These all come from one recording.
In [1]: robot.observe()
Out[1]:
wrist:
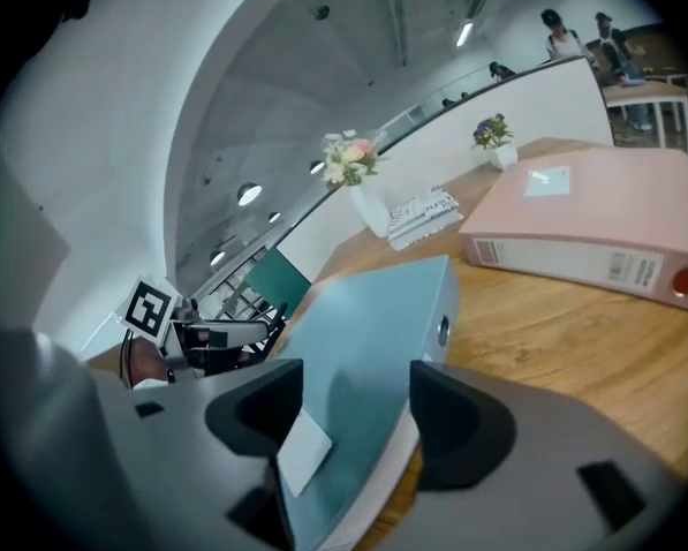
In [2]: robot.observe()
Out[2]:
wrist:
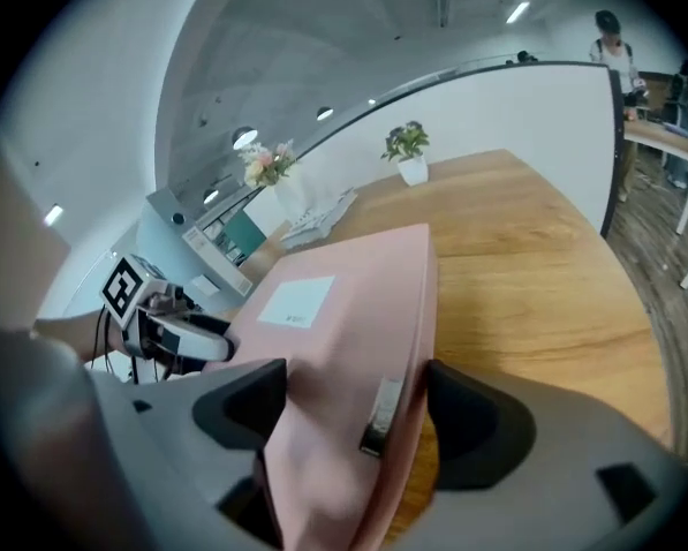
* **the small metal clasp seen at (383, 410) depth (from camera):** 6.0 centimetres
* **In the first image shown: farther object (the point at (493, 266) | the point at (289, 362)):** The point at (493, 266)
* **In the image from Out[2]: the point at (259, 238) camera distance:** 123.8 centimetres
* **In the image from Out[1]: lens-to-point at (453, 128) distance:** 41.2 centimetres
